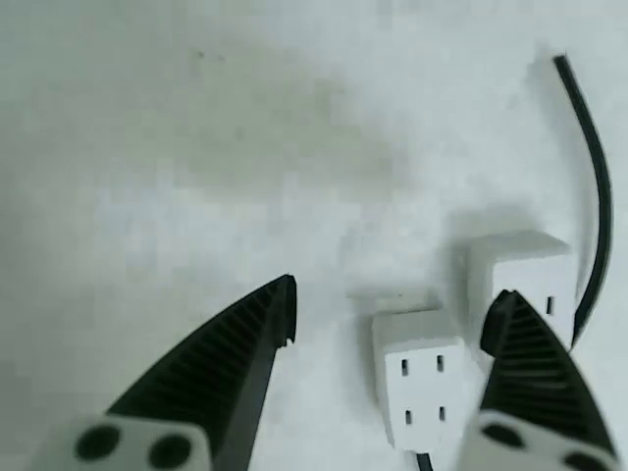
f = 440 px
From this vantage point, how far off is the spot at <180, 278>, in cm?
17.0cm
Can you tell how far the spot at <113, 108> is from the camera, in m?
0.153m
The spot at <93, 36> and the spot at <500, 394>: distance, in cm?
15.9cm
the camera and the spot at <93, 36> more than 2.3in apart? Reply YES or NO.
YES
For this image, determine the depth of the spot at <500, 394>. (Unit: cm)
8.5cm
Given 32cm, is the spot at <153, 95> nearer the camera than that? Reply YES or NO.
YES
